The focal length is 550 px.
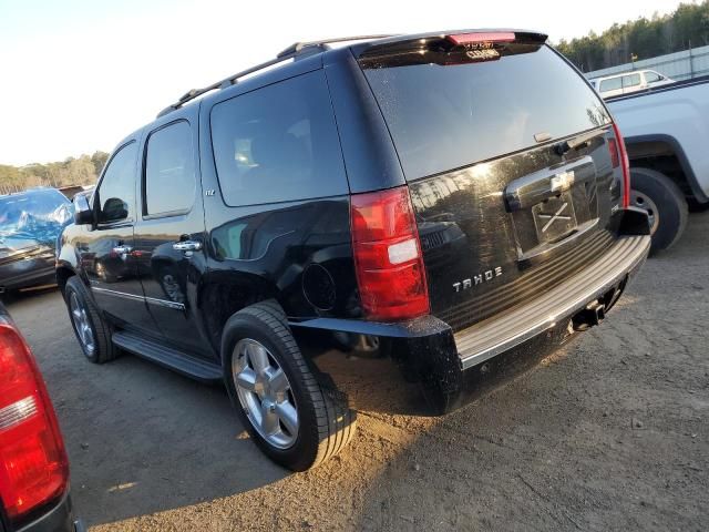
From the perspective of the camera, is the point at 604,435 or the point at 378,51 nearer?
the point at 378,51

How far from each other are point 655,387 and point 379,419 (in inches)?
59.7

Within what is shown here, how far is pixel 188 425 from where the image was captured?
11.3 ft

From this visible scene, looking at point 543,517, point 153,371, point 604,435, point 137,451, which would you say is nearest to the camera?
point 543,517

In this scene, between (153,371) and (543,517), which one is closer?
(543,517)

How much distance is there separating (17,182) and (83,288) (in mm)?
63946

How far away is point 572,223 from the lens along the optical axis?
2.67m

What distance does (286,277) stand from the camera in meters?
2.41

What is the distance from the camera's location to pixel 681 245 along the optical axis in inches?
209

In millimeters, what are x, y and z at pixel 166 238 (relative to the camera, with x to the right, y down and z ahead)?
(-1106, -160, 3230)

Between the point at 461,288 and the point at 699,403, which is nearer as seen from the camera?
the point at 461,288

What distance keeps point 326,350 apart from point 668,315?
9.10ft

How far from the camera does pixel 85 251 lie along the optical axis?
441 centimetres

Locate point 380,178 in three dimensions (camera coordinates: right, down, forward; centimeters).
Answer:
(10, -33, 207)

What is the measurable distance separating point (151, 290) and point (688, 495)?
10.1ft

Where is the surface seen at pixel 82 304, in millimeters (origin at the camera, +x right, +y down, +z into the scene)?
(-2372, 333, 4785)

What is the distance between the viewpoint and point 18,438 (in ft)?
5.24

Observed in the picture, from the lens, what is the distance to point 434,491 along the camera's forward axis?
246cm

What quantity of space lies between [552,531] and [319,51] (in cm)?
218

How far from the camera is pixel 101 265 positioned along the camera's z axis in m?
4.19

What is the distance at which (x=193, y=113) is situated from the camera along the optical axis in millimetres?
3064

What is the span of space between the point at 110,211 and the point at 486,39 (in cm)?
294

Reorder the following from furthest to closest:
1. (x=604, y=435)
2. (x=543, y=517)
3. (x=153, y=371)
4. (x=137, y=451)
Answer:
(x=153, y=371) > (x=137, y=451) > (x=604, y=435) > (x=543, y=517)
